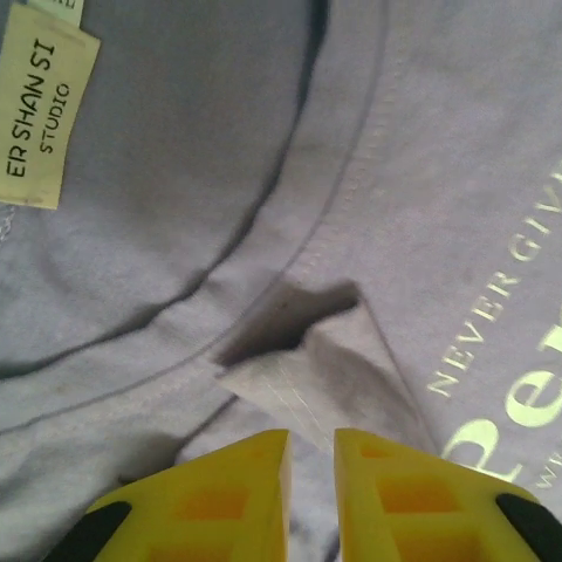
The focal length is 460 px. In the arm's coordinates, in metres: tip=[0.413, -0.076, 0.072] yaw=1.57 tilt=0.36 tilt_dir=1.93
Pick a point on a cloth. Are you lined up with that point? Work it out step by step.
Cloth: at (445, 281)
Going straight down, the gripper lands at: (260, 350)
Offset right in the picture ≈ 0.064 m
Offset up in the picture ≈ 0.013 m
Picture right, in the arm's axes = (cos(yaw), sin(yaw)) = (cos(1.57), sin(1.57)) = (0.001, 1.000)
Picture up, in the arm's axes = (-sin(yaw), cos(yaw)) = (-1.000, 0.001)
Move = offset right × picture right + offset up × picture up = 0.064 × (0.001, 1.000) + 0.013 × (-1.000, 0.001) = (-0.013, 0.064) m
Target = tip + move = (0.413, -0.076) + (-0.013, 0.064) = (0.400, -0.012) m
Length of the move = √((-0.013)² + 0.064²) = 0.065 m
Lined up (within 0.02 m)? 0.065 ≥ 0.02, so no
